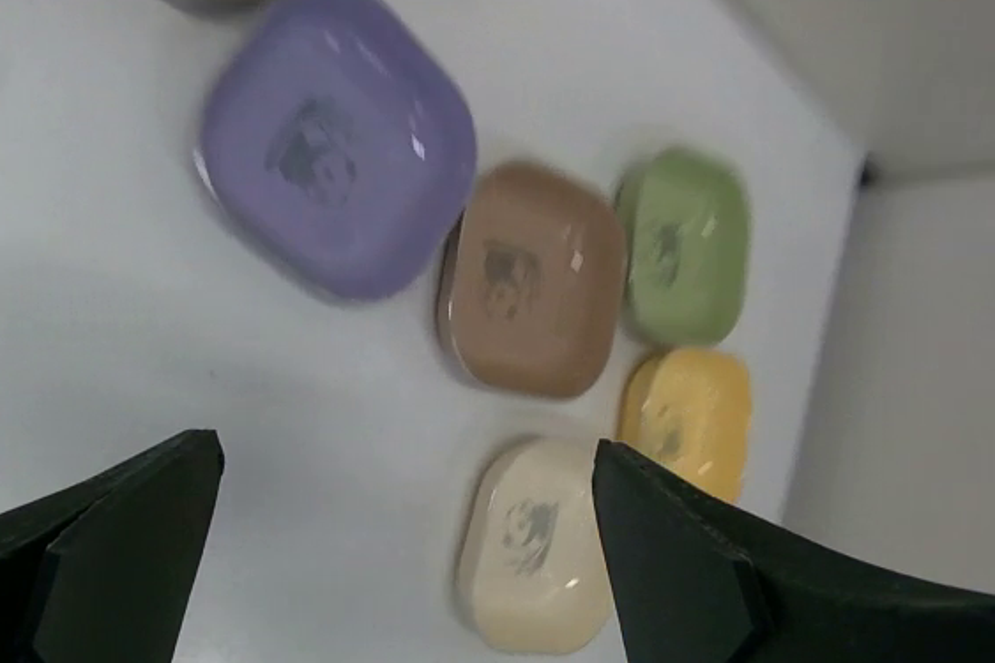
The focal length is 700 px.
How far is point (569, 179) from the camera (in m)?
0.45
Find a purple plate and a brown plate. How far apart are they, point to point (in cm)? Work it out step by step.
Purple plate: pixel (341, 138), depth ~ 38.8 cm
Brown plate: pixel (532, 281), depth ~ 47.8 cm
Offset across the image ~ 13.8 cm
Depth offset = 47.8 - 38.8 = 9.0 cm
Straight-line distance = sqrt(offset across the image**2 + depth offset**2) = sqrt(13.8**2 + 9.0**2) = 16.5 cm
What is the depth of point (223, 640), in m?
0.37
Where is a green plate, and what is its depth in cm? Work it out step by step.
Location: (683, 202)
Opposite edges: (684, 149), (684, 343)
Size in pixels = 343 - 149 = 194 px
Real size ~ 15.1 cm
Distance = focal length * real size / size in pixels = 700 * 15.1 / 194 = 54.5 cm
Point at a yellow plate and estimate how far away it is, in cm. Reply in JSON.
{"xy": [686, 403], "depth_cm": 59.3}
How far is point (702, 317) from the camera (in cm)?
57.7
